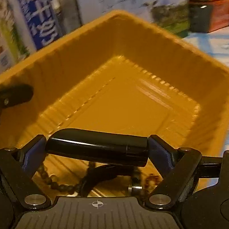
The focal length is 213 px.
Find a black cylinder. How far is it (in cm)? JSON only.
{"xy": [98, 147], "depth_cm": 12.9}
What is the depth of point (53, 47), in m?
0.237
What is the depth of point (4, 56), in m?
0.328
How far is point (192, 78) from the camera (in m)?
0.274
